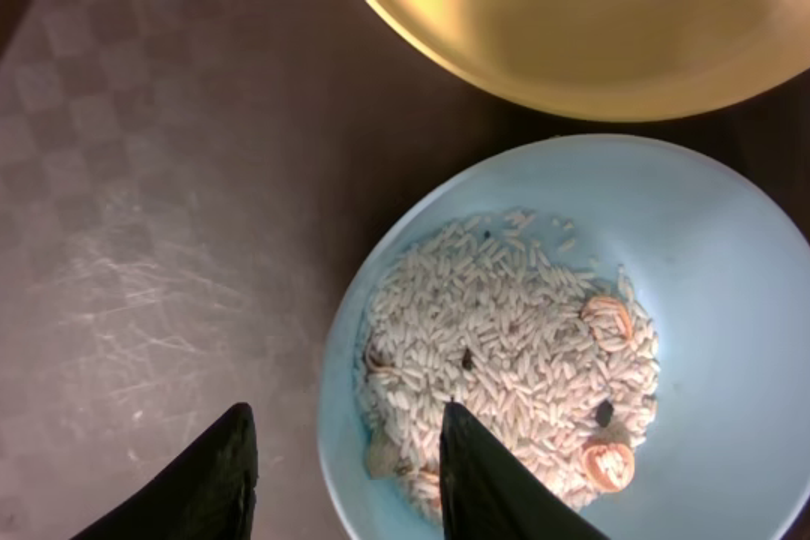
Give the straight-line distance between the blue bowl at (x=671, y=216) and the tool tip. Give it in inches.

4.1 in

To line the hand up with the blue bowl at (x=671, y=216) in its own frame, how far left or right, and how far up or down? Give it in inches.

3.4 in to the right, 1.2 in up

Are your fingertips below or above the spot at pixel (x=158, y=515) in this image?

above

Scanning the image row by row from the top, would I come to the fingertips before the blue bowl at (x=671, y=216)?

no

